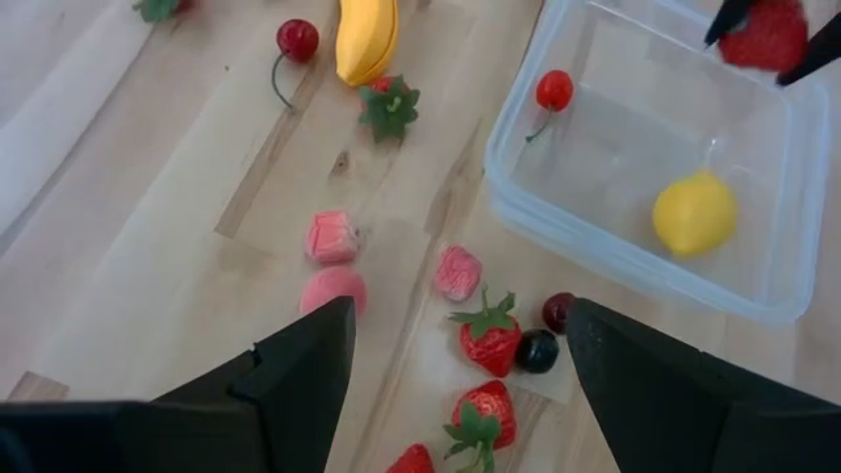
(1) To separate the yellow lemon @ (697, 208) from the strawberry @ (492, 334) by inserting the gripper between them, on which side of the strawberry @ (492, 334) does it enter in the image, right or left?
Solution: Right
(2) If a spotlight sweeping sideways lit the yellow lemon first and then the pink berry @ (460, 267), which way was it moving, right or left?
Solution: Left
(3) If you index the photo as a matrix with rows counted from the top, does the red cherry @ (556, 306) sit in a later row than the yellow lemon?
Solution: Yes
